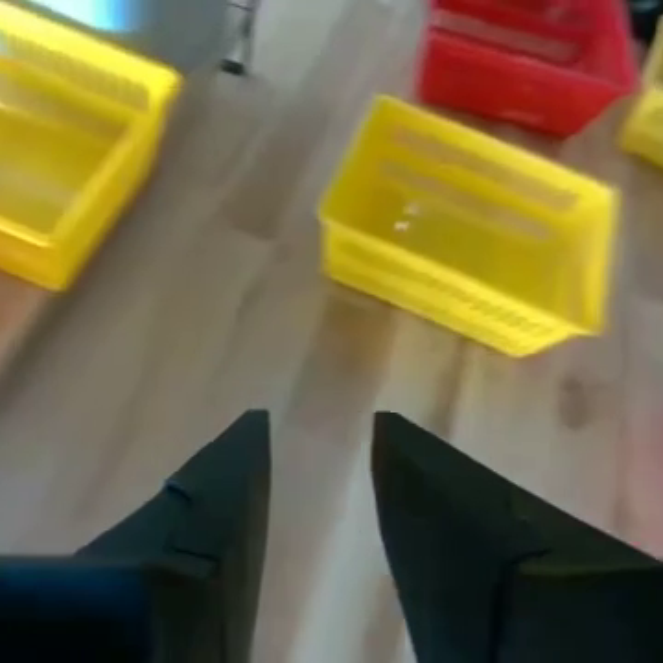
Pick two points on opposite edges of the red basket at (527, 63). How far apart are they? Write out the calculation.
Actual size ≈ 14.7 cm
Opposite edges: (420, 68), (636, 68)
Size in the image = 636 − 420 = 216 px
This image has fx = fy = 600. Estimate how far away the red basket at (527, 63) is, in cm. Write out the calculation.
Depth = focal length × actual size / size in the image = 600 × 14.7 / 216 = 40.8 cm
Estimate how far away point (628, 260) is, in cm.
40.1
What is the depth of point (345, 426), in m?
0.308
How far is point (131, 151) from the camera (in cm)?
30.2
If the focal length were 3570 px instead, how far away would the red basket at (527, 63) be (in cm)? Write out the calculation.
Depth = focal length × actual size / size in the image = 3570 × 14.7 / 216 = 243.0 cm
